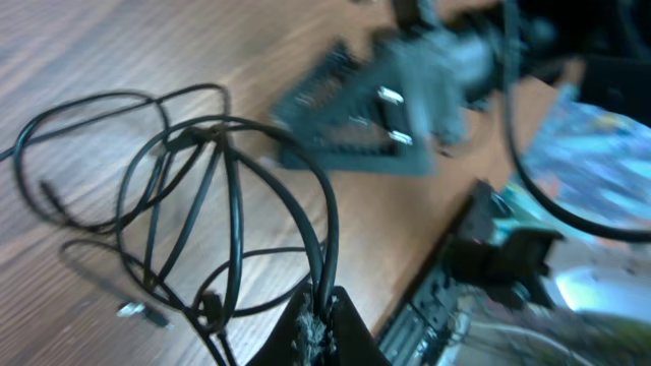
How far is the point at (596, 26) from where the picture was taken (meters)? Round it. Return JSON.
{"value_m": 0.18}
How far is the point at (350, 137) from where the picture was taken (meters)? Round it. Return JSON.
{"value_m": 0.17}
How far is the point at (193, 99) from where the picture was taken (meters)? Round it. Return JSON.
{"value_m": 0.35}
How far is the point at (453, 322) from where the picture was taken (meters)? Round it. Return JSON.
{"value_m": 0.49}
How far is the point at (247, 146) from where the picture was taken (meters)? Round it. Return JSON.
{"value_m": 0.37}
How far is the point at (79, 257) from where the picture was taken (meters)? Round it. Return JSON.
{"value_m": 0.29}
